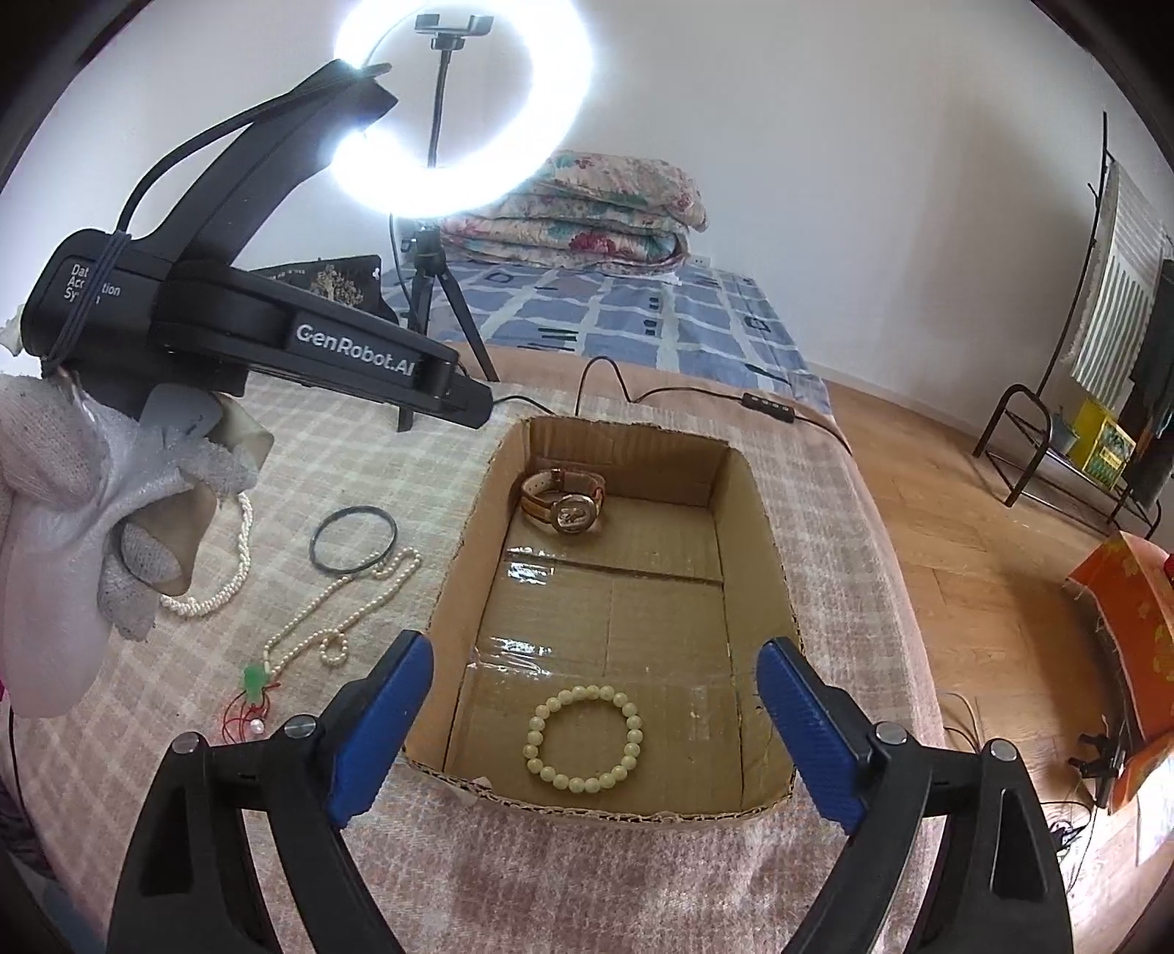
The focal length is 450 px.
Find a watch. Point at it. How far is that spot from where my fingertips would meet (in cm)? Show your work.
Where the fingertips would meet: at (594, 634), depth: about 12.9 cm
Watch: at (569, 498), depth: about 30.6 cm
Forward = object depth - fingertip depth = 30.6 - 12.9 = 17.7 cm
Right of the fingertips: about -1.6 cm
Down from the fingertips: about -4.4 cm
Straight-line distance = sqrt(forward^2 + right^2 + down^2) = sqrt(17.7^2 + (-1.6)^2 + (-4.4)^2) = 18.3 cm
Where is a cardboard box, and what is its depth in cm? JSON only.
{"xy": [662, 604], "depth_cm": 28.6}
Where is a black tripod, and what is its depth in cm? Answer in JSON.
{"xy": [430, 260], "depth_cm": 37.0}
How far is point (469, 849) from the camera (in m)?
0.166
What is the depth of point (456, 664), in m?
0.218
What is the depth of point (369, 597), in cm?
26.7
